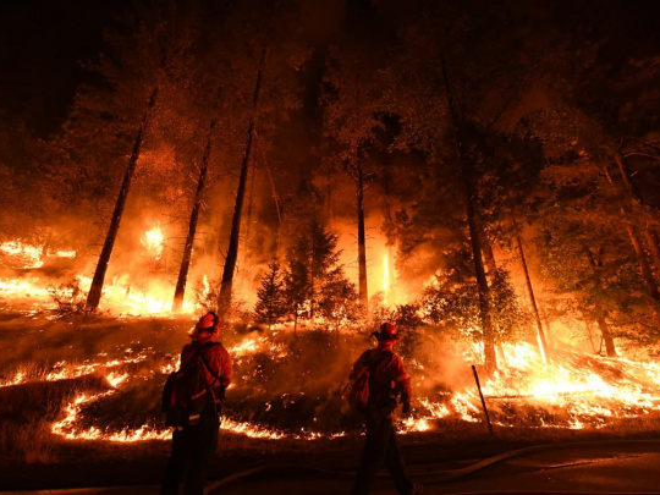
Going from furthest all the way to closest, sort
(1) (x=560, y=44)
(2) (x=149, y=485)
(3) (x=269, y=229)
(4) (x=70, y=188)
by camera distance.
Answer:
(3) (x=269, y=229) > (4) (x=70, y=188) > (1) (x=560, y=44) > (2) (x=149, y=485)

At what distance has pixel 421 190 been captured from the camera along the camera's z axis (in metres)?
23.1

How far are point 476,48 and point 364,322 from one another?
11966mm

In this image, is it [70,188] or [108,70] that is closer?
[108,70]

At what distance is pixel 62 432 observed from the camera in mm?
8033

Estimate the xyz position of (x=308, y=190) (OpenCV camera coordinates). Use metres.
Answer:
(-1.47, -3.88, 24.70)

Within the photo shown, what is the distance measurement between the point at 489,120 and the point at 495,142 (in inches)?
41.0

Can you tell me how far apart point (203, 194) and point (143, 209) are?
850 centimetres

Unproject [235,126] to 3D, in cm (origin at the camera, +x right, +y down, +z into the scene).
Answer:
(-471, -600, 1805)

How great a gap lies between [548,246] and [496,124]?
31.9 ft

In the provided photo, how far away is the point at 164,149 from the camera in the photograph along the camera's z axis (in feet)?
60.9

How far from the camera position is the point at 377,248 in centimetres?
2787

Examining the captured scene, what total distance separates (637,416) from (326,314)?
9.86 meters

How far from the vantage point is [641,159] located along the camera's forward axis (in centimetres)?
1774

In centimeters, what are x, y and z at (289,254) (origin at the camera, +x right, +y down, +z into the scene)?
(-169, 30, 1497)

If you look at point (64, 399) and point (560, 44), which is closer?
point (64, 399)

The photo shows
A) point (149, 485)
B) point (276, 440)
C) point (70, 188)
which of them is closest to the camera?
point (149, 485)

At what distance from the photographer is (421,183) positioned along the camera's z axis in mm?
23559

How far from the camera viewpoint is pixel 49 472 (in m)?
5.69

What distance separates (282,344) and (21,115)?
28268 millimetres

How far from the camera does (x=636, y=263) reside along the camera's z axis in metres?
19.5

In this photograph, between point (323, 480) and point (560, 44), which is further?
point (560, 44)

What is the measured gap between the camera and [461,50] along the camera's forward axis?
49.3ft
